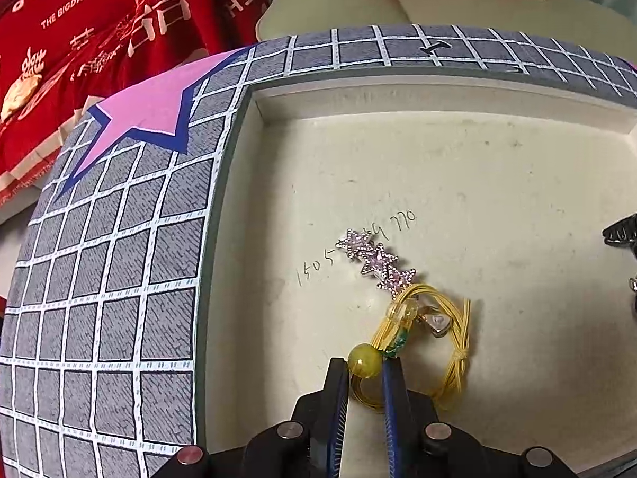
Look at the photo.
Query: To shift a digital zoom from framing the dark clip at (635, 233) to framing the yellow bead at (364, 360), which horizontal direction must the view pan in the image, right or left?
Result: left
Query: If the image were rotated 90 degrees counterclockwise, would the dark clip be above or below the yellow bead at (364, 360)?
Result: above
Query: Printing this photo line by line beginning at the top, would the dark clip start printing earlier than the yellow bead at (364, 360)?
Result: yes
